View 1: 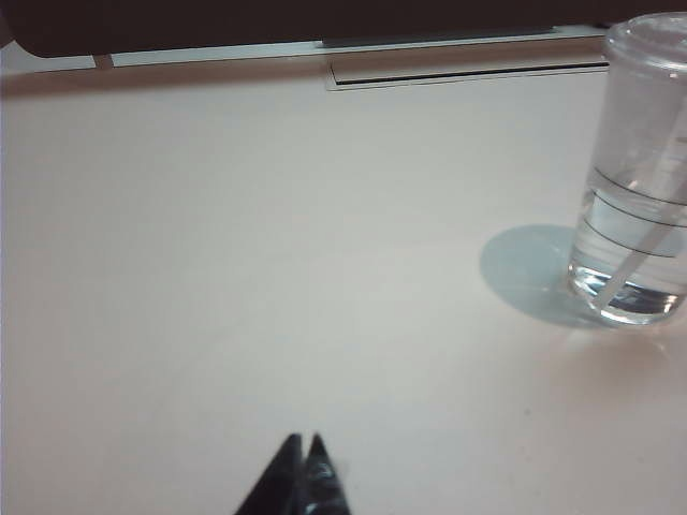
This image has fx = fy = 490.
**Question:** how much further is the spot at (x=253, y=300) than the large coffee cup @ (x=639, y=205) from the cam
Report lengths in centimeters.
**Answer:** The distance from the camera to the spot at (x=253, y=300) exceeds that to the large coffee cup @ (x=639, y=205) by 6.6 centimeters.

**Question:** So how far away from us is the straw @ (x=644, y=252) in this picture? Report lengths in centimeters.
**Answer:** Measured from the camera, the straw @ (x=644, y=252) is 25.6 centimeters away.

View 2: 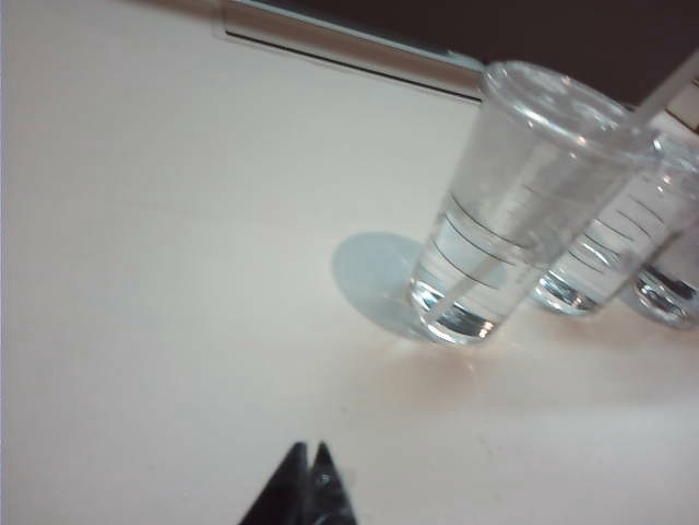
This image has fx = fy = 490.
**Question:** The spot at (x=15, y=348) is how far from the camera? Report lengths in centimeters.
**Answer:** Relative to the camera, the spot at (x=15, y=348) sits at a depth of 21.7 centimeters.

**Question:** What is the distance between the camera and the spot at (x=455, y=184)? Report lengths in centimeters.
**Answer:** From where the picture was taken, the spot at (x=455, y=184) is about 27.4 centimeters away.

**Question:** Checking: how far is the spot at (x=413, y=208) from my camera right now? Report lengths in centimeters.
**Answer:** Seen from the camera, the spot at (x=413, y=208) lies at a depth of 42.0 centimeters.

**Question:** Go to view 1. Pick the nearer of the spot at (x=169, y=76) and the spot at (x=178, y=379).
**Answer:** In the comparison between the spot at (x=169, y=76) and the spot at (x=178, y=379), the closer to the camera is the spot at (x=178, y=379).

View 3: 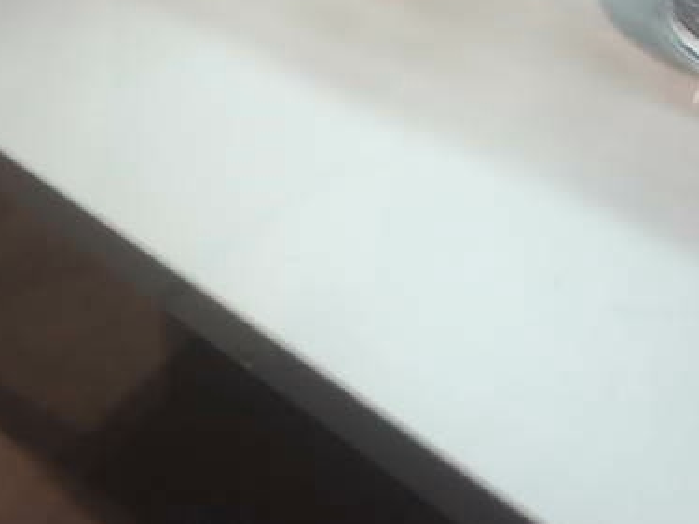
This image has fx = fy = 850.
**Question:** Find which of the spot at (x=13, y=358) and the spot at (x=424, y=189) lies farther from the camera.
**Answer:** Of the spot at (x=13, y=358) and the spot at (x=424, y=189), the one sitting further away is the spot at (x=13, y=358).

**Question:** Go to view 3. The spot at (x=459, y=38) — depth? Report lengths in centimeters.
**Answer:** The camera sees the spot at (x=459, y=38) at a depth of 27.5 centimeters.

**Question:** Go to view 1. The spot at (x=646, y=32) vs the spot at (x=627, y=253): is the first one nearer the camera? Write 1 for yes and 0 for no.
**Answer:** 1

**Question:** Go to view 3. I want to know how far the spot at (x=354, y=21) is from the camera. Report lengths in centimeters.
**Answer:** Along the camera's viewing axis, the spot at (x=354, y=21) is 28.1 centimeters out.

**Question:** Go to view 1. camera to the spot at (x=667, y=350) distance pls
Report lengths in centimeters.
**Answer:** Judging by eye, the spot at (x=667, y=350) is 26.6 centimeters from the camera.

